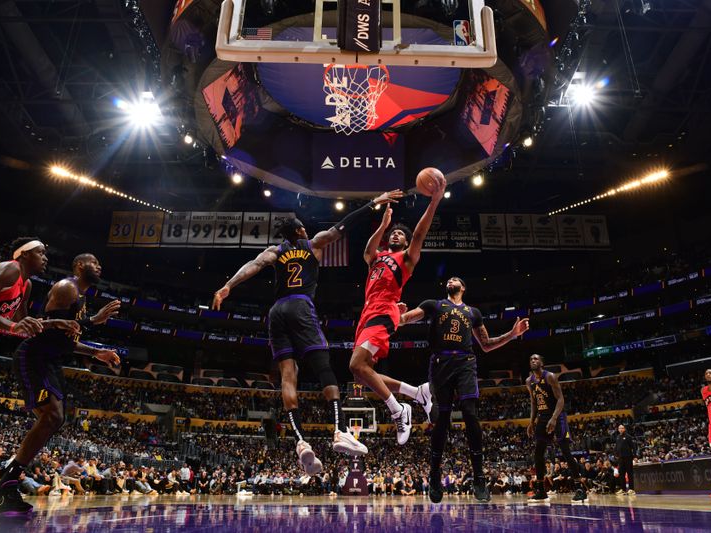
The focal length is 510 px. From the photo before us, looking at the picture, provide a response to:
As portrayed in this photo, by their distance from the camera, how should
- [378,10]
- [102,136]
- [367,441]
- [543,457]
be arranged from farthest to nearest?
[367,441], [102,136], [543,457], [378,10]

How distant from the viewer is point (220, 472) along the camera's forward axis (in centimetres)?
2022

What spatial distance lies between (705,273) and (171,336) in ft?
99.3

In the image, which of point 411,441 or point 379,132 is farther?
point 411,441

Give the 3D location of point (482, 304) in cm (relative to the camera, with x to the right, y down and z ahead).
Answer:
(860, 257, 3448)

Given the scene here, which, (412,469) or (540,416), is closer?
(540,416)

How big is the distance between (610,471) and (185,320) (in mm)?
27635

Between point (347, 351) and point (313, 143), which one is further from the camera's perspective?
point (347, 351)

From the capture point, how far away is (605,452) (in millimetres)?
21616

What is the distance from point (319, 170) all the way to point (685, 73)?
14191 millimetres

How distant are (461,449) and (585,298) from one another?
480 inches

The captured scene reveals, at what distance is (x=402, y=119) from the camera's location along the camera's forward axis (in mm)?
10724

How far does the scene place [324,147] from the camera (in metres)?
10.8

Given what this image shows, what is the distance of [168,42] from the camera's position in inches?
319

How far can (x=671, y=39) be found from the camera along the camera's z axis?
15948mm

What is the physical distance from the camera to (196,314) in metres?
32.4

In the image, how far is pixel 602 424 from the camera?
85.0 feet

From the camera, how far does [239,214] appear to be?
22.8 metres

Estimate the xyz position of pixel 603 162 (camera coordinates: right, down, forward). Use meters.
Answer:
(11.42, -4.79, 23.48)

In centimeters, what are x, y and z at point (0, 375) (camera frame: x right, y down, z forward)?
(-1643, 505, 2345)

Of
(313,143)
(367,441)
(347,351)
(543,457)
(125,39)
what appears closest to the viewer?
(543,457)

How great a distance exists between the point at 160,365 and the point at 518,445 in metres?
21.7

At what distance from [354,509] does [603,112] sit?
17.6 metres
